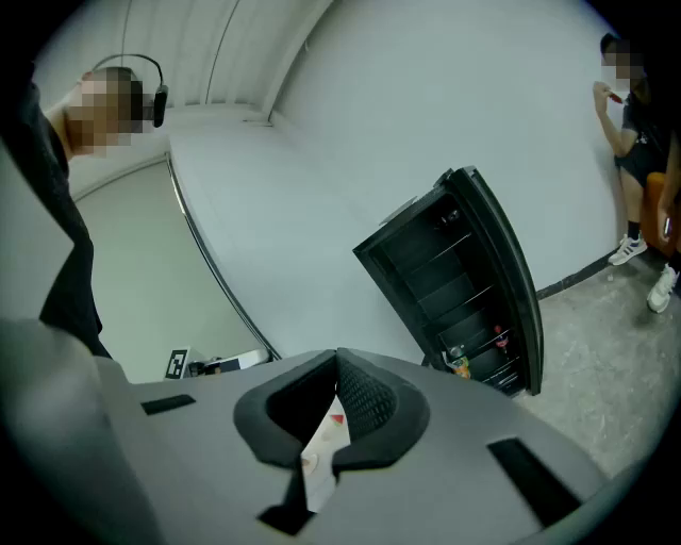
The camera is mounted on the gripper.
**depth check: the fridge seen at (458,281) beyond pixel (250,179)? Write 1 for yes and 0 for no.**
0

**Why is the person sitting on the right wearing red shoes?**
The shoes on the person sitting at the right are actually white.

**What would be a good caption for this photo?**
A gripper's wide-angle view of a white-walled room with a black shelved cabinet and people nearby.

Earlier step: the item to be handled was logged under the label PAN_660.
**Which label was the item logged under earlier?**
The item was logged under the label PAN_660.

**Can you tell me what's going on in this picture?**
A fisheye view over a gripper holding something pale with red marks shows a tilted room with a black shelved cabinet against a white wall, a person wearing a headset on the left and people at the right edge.

